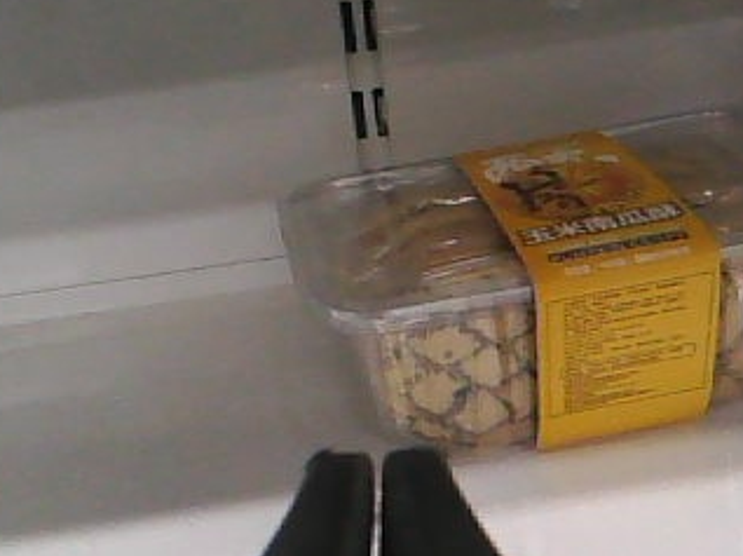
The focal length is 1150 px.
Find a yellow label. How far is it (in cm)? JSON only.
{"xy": [619, 259], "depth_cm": 43.8}
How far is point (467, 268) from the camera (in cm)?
45.5
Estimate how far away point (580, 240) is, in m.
0.456
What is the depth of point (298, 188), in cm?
64.7
